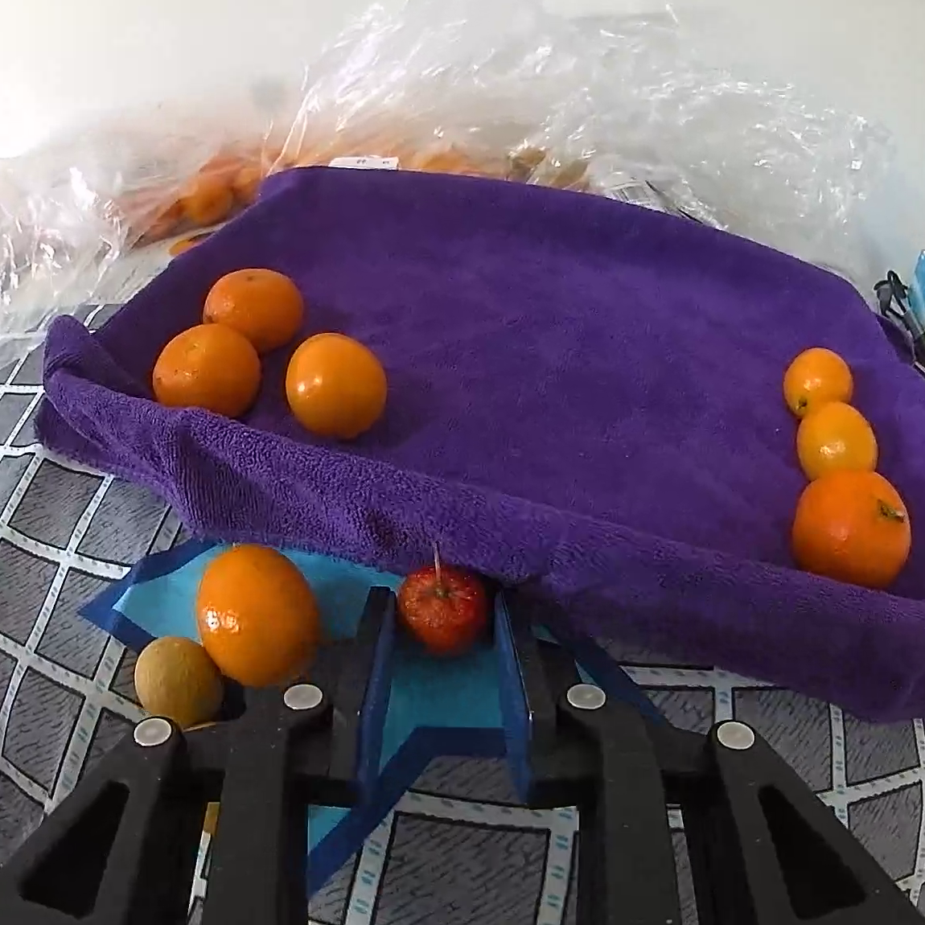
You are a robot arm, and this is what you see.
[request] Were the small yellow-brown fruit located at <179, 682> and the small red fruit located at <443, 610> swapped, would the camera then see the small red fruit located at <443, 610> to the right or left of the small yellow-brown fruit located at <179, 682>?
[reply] left
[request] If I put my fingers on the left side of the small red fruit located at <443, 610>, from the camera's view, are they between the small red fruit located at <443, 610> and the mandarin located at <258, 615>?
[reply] yes
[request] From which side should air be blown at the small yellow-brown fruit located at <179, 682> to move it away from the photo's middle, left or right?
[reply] right
